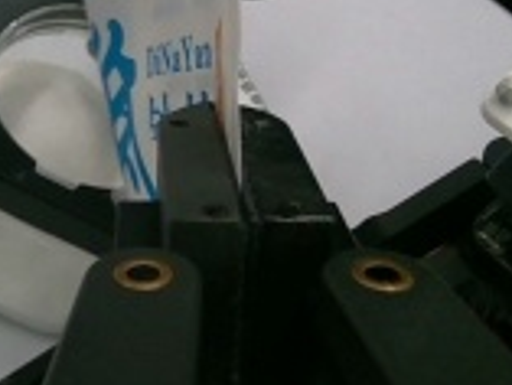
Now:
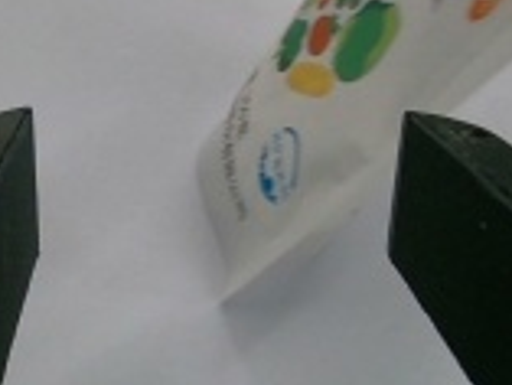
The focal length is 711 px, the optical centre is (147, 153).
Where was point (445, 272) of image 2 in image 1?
on the gripper
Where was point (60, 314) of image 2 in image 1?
out of view
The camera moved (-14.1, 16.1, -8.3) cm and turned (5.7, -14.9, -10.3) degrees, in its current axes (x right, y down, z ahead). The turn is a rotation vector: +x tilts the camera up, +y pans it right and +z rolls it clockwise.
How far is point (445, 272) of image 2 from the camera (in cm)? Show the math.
In image 1: it moves with the camera, so can't triangulate
Depth ~ 9.3 cm
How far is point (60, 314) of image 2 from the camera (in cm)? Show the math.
In image 1: out of view, so can't triangulate
Depth ~ 17.8 cm
